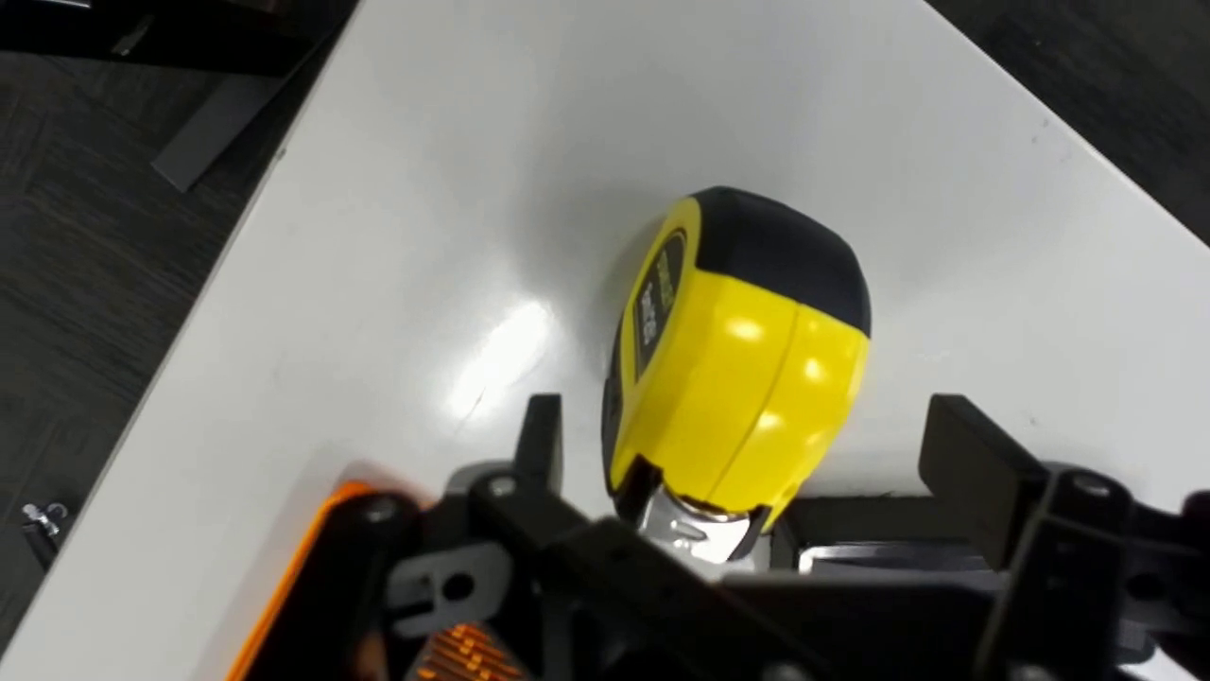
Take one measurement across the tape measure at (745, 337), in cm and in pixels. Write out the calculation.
True size ≈ 7.3 cm
Endpoints: (674, 503), (800, 213)
Apparent size = sqrt((800 - 674)^2 + (503 - 213)^2) = 316 px
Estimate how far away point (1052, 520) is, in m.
0.100
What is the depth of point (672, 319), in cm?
15.0
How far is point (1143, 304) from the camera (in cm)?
22.3
